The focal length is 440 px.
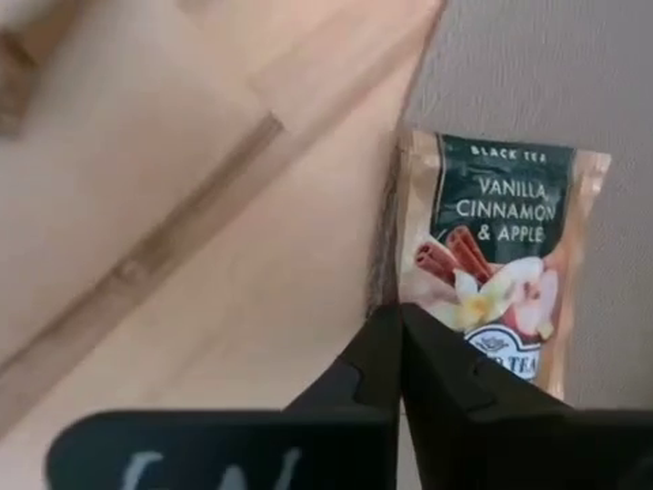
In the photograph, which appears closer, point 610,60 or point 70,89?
point 70,89

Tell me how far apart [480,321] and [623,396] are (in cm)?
8.4

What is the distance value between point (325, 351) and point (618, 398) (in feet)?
0.360

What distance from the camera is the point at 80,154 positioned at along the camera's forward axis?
0.268 ft

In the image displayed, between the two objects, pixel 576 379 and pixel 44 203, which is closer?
pixel 44 203

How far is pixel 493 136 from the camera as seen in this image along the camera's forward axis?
0.106 m

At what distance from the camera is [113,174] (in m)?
0.084

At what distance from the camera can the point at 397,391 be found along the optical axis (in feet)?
0.211

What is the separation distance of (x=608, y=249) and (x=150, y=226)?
4.94 inches

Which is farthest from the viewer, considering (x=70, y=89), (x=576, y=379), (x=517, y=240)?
(x=576, y=379)

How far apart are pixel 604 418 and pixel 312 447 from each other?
2.3cm

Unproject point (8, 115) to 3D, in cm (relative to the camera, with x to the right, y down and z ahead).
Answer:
(-5.3, -2.2, 7.8)

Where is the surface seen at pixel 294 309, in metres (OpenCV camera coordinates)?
(-0.007, 0.015, 0.100)

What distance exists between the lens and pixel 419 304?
99 mm

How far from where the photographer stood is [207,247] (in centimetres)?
9.1

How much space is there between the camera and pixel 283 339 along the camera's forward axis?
0.328 ft

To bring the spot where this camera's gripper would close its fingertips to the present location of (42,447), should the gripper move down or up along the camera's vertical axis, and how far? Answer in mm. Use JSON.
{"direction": "down", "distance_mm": 19}

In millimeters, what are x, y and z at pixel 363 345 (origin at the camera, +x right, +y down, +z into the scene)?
(7, 18, 80)

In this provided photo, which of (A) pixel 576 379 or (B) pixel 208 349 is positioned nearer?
(B) pixel 208 349

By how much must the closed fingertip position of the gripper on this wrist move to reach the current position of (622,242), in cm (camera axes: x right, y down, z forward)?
(7.2, -2.1, 1.9)

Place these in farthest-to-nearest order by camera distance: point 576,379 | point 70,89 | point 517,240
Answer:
1. point 576,379
2. point 517,240
3. point 70,89

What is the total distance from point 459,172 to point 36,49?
3.20 inches

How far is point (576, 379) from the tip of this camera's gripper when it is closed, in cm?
6.9

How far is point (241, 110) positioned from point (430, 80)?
1.69 inches

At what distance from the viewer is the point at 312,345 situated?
0.102 meters

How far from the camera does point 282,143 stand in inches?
3.62

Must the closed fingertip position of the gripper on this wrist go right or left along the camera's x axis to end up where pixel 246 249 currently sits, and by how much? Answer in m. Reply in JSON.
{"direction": "left", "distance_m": 0.035}
